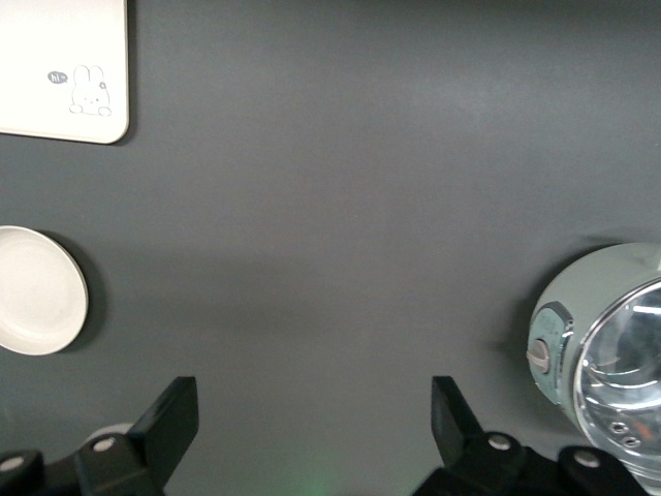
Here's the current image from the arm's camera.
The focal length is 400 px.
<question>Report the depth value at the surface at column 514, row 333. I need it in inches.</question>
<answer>22.0 inches</answer>
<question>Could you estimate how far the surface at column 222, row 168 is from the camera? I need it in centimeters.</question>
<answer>54.4 centimeters</answer>
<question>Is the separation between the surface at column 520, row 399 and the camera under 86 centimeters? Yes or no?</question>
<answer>Yes</answer>
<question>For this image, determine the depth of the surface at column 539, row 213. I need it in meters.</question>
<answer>0.518 meters</answer>
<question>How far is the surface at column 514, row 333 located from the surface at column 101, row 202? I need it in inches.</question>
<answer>24.3 inches</answer>
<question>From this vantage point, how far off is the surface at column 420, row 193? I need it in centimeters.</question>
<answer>52.7 centimeters</answer>
